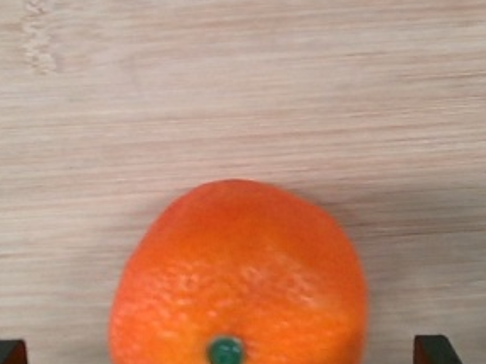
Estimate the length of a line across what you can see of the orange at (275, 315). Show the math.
Actual span ≈ 6.5 cm
Edge pixels: (111, 315), (367, 315)
Apparent span = 367 - 111 = 256 px
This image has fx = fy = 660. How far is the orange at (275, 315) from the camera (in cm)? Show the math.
Distance = focal length · actual span / apparent span = 660 · 6.5 / 256 = 16.8 cm
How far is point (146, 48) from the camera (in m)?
0.20
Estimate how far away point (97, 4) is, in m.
0.20
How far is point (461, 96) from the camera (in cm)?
19.8
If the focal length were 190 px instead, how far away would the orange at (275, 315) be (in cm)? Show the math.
Distance = focal length · actual span / apparent span = 190 · 6.5 / 256 = 4.8 cm
